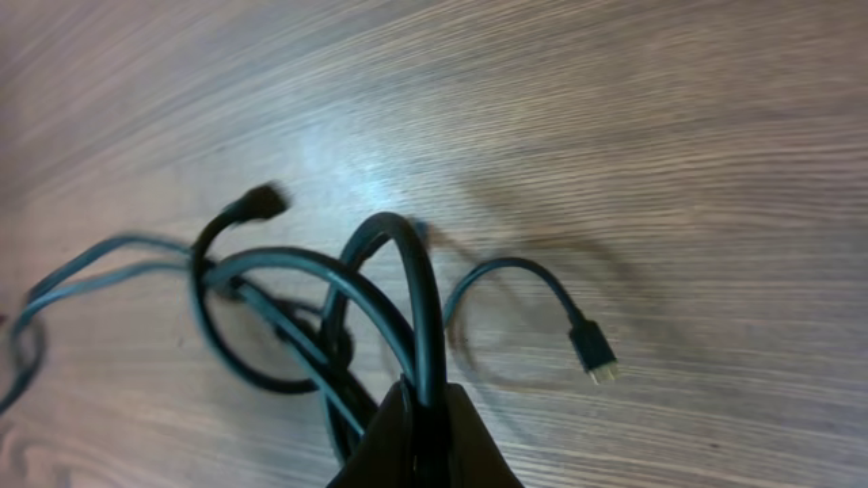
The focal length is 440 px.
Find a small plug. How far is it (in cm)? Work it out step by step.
Pixel: (598, 359)
Endpoints: (580, 323), (608, 380)
Apparent span = sqrt((608 - 580)**2 + (380 - 323)**2) = 64 px
Real span ~ 3.5 cm
Depth = focal length * real span / apparent span = 440 * 3.5 / 64 = 24.1 cm
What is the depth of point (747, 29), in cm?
19.7
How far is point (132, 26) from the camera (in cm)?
42.0
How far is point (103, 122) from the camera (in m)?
0.456
